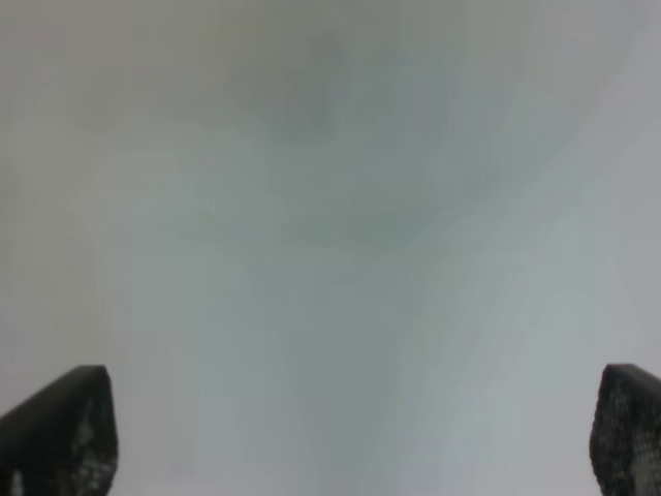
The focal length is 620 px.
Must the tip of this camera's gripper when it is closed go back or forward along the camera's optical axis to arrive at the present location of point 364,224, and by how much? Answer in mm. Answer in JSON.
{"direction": "forward", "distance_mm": 156}

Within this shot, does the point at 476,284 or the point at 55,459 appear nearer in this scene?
the point at 55,459

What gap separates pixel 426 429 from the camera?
0.297 m

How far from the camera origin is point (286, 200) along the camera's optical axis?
27.4 cm

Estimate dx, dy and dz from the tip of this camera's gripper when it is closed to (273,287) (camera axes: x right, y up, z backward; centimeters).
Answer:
(-3.0, 1.4, -16.3)

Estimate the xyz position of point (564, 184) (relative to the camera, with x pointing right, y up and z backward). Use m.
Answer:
(0.102, 0.029, -0.270)

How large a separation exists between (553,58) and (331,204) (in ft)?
0.360

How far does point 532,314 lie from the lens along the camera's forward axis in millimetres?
283

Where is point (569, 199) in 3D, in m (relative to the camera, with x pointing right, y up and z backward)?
(0.105, 0.023, -0.272)

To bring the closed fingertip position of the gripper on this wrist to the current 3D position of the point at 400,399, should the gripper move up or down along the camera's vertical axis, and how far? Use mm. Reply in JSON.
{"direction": "down", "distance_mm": 39}

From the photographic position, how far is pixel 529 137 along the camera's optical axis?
0.266m

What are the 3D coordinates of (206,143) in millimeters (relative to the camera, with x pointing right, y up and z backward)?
(-53, 47, -269)

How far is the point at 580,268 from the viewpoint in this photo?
27.8 cm

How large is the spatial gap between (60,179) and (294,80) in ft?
0.364

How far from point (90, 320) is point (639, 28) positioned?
0.880 feet

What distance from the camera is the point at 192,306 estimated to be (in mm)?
285

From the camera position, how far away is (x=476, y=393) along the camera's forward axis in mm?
292

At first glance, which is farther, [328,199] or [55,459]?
[328,199]

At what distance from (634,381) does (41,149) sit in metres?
0.249

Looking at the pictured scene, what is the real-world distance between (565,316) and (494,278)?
0.037 m

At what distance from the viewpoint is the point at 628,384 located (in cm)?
10.6

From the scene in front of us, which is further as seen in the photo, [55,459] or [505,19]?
[505,19]

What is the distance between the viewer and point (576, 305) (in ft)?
0.925

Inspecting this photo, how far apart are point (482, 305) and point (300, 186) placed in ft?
0.323

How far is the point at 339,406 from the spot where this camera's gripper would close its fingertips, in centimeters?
18.0
